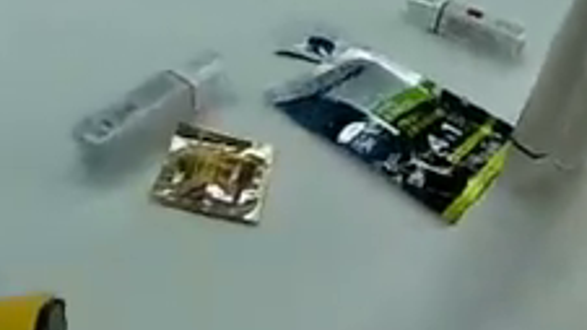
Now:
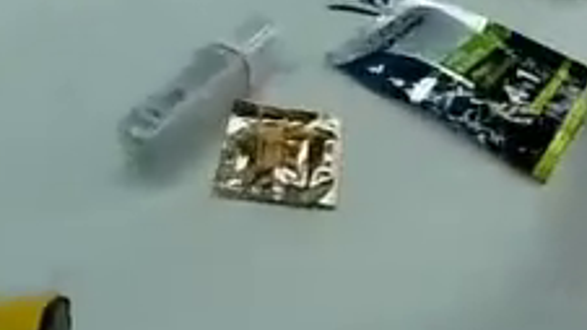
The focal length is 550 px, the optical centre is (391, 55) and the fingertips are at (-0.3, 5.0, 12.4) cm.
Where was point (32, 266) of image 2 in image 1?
out of view
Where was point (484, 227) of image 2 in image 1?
[398, 260]
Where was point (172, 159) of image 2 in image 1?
[117, 165]
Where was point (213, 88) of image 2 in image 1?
[162, 105]
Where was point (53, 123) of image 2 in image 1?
[13, 123]
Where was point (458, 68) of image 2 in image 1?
[386, 116]
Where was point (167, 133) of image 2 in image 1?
[115, 141]
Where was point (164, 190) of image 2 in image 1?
[107, 194]
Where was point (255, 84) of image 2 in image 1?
[200, 110]
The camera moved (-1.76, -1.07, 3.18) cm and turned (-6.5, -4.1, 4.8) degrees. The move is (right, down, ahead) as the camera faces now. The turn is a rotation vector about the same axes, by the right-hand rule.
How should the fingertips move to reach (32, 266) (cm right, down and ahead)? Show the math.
Same point in image 1: out of view, so can't triangulate
Depth ≈ 20.6 cm
Right of the camera ≈ -17.0 cm
Down from the camera ≈ 10.0 cm
From the fingertips = (right, down, depth) - fingertips = (-17.0, 10.0, 20.6) - (-0.3, 5.0, 12.4) = (-16.7, 5.0, 8.2) cm
Between the fingers? no
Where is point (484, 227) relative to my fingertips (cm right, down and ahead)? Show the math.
Same point in image 1: (398, 260)
Lens distortion: small
With the camera's turn undone = (398, 260) rotated by (6.5, 4.1, -4.8) degrees = (451, 189)
Parallax in y = 189 - 227 = -38 px
Pixels from centre = 189 - 55 = 134 px
Depth = (focal length × move down - pixels from centre × move ahead) / parallax = (550 × (-1.07) - 134 × 3.18) / (-38) = (-588.5 - 426.12) / (-38) = -1014.62 / (-38) = 26.7 cm
Right of the camera ≈ 4.7 cm
Down from the camera ≈ 8.7 cm
From the fingertips = (right, down, depth) - fingertips = (4.7, 8.7, 26.7) - (-0.3, 5.0, 12.4) = (5.0, 3.7, 14.3) cm
Between the fingers? no
